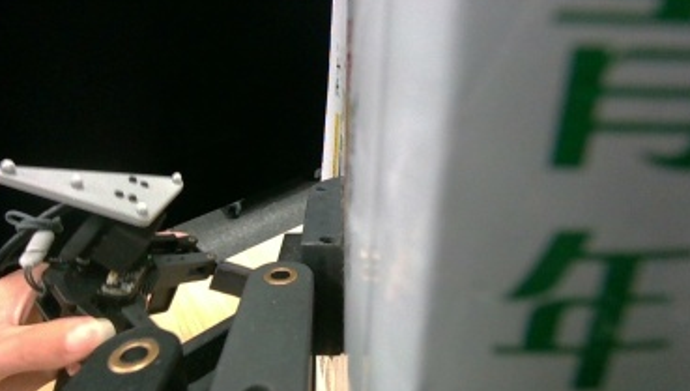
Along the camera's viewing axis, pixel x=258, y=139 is 4.7 feet out.
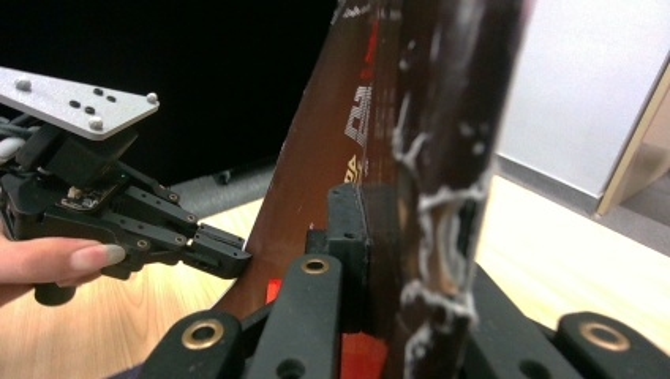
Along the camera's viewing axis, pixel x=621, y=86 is 3.8 feet out.
